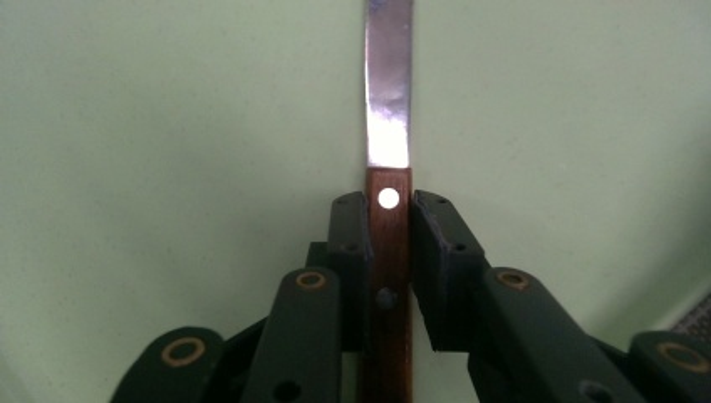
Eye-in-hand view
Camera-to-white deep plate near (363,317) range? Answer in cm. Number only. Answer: not visible
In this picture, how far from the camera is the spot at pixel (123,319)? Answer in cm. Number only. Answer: 11.7
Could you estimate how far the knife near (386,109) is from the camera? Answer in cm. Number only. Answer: 10.3
